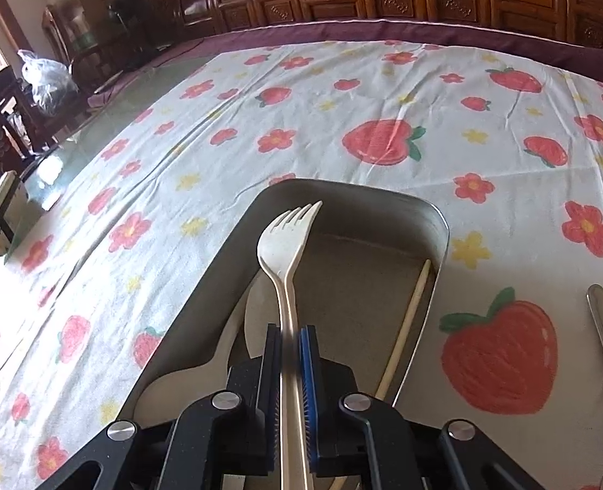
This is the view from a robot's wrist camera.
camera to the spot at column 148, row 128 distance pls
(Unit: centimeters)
48.6
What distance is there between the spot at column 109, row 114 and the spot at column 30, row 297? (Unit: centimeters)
49.3
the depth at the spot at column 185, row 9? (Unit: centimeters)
131.6
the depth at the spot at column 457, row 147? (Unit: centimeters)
28.6
